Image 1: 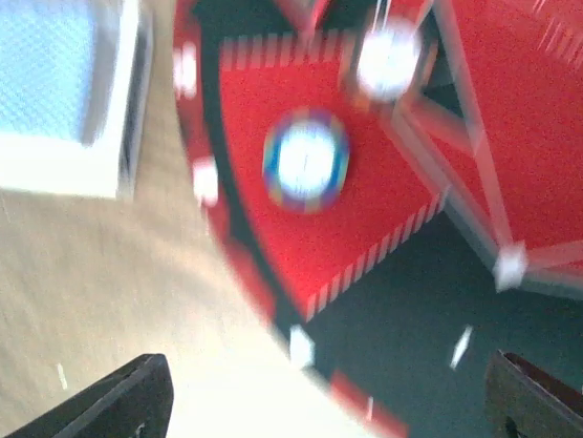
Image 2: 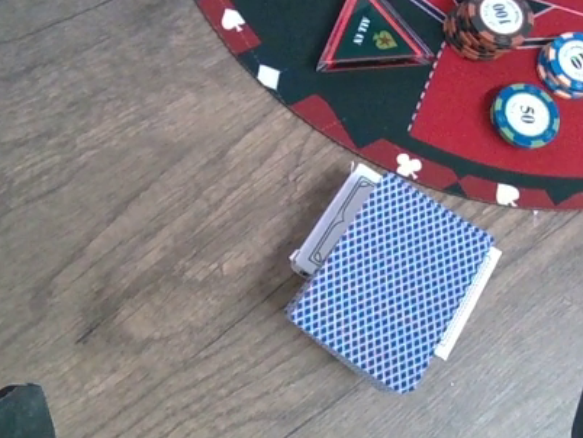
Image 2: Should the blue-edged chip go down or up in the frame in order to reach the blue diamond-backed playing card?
Down.
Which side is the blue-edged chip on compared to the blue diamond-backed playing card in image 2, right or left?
Right.
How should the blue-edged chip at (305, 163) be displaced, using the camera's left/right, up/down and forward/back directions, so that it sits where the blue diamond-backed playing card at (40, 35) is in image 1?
116 mm to the left, 54 mm up, 16 mm back.
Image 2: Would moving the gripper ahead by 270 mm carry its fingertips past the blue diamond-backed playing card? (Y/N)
Y.
